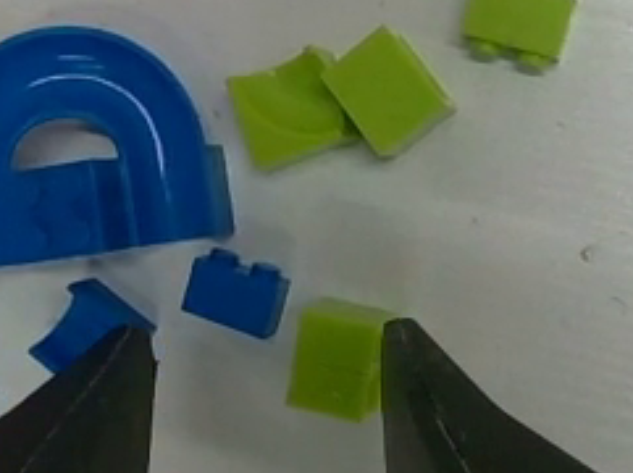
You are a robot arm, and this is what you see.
**Turning the image 90 degrees counterclockwise, in which half would the green brick at pixel (516, 19) land, bottom or top?**
Top

**From the camera, which is not to the right of the other, the green brick at pixel (516, 19) or the lime green lego at pixel (382, 82)?**
The lime green lego

